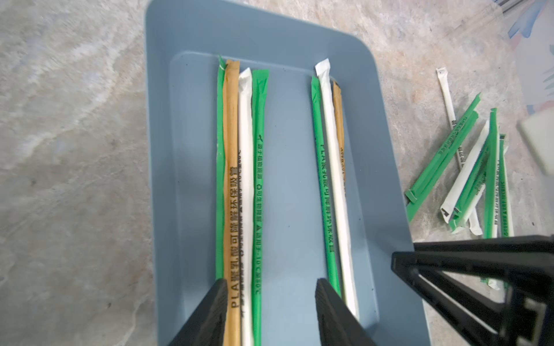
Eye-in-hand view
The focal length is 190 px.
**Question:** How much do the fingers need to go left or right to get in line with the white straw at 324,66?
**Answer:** 4.9 cm to the right or so.

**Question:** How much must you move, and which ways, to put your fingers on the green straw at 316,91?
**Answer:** Looks like 4.1 cm to the right, 7.1 cm up and 13.7 cm forward.

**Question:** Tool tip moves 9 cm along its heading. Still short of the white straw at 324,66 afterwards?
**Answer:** yes

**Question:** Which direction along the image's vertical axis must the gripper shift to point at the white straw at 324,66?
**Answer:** It has to go up to point at the white straw at 324,66.

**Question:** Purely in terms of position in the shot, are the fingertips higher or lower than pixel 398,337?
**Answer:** In the shot, the fingertips appear higher than pixel 398,337.

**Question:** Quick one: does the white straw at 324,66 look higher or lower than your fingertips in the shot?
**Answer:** In the shot, the white straw at 324,66 appears higher than the fingertips.

